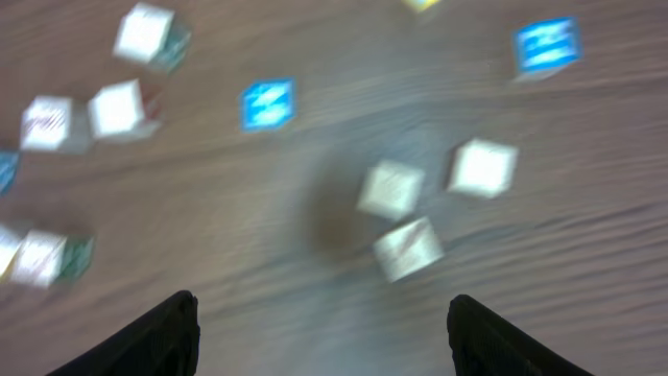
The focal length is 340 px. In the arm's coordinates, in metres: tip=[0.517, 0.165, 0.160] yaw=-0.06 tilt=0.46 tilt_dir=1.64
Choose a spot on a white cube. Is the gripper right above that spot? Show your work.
White cube: at (407, 250)
Where the gripper would land: (345, 237)
Offset right in the image ≈ 0.041 m
Offset up in the image ≈ -0.005 m
Image right, in the arm's axes = (cos(yaw), sin(yaw)) = (cos(-0.06), sin(-0.06)) = (0.998, -0.060)
Image up, in the arm's axes = (-sin(yaw), cos(yaw)) = (0.060, 0.998)
Move = offset right × image right + offset up × image up = 0.041 × (0.998, -0.060) + (-0.005) × (0.060, 0.998) = (0.041, -0.007) m
Goal = tip + move = (0.517, 0.165) + (0.041, -0.007) = (0.558, 0.158) m
Length of the move = √(0.041² + (-0.007)²) = 0.042 m
Lined up (within 0.02 m)? 0.042 ≥ 0.02, so no
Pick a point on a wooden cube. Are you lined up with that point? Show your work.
Wooden cube: at (481, 178)
Where the gripper would land: (345, 237)
Offset right in the image ≈ 0.090 m
Offset up in the image ≈ 0.043 m
Image right, in the arm's axes = (cos(yaw), sin(yaw)) = (cos(-0.06), sin(-0.06)) = (0.998, -0.060)
Image up, in the arm's axes = (-sin(yaw), cos(yaw)) = (0.060, 0.998)
Move = offset right × image right + offset up × image up = 0.090 × (0.998, -0.060) + 0.043 × (0.060, 0.998) = (0.092, 0.038) m
Goal = tip + move = (0.517, 0.165) + (0.092, 0.038) = (0.609, 0.203) m
Length of the move = √(0.092² + 0.038²) = 0.100 m
Lined up (within 0.02 m)? 0.100 ≥ 0.02, so no
